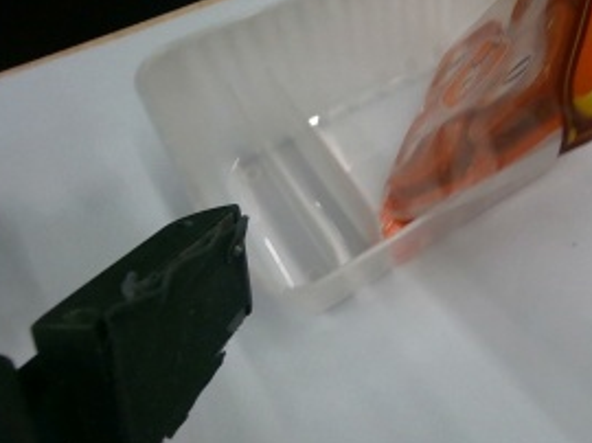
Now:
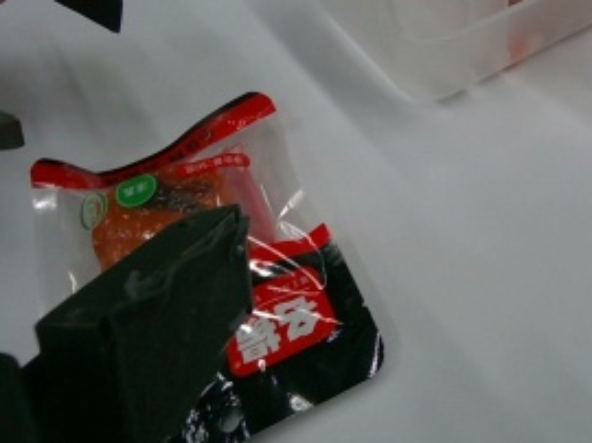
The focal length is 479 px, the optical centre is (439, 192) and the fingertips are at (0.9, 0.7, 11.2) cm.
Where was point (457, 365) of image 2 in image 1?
out of view
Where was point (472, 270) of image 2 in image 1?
out of view
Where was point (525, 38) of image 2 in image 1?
[413, 244]
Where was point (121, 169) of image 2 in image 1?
out of view
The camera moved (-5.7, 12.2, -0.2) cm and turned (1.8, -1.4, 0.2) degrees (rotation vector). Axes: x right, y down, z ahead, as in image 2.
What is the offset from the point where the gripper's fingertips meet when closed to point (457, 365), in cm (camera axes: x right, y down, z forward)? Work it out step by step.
Same point in image 1: out of view, so can't triangulate
Estimated depth ≈ 18.5 cm
Right of the camera = (x − centre x) × depth ÷ focal length = (457 − 439) × 18.5 ÷ 479 = 0.7 cm
Down from the camera = (y − centre y) × depth ÷ focal length = (365 − 192) × 18.5 ÷ 479 = 6.7 cm
From the fingertips = (right, down, depth) − fingertips = (0.7, 6.7, 18.5) − (0.9, 0.7, 11.2) = (-0.2, 6.0, 7.3) cm
Between the fingers? no
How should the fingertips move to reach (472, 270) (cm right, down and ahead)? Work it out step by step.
Same point in image 1: out of view, so can't triangulate
Estimated depth ≈ 20.9 cm
Right of the camera = (x − centre x) × depth ÷ focal length = (472 − 439) × 20.9 ÷ 479 = 1.4 cm
Down from the camera = (y − centre y) × depth ÷ focal length = (270 − 192) × 20.9 ÷ 479 = 3.4 cm
From the fingertips = (right, down, depth) − fingertips = (1.4, 3.4, 20.9) − (0.9, 0.7, 11.2) = (0.5, 2.7, 9.7) cm
Between the fingers? no
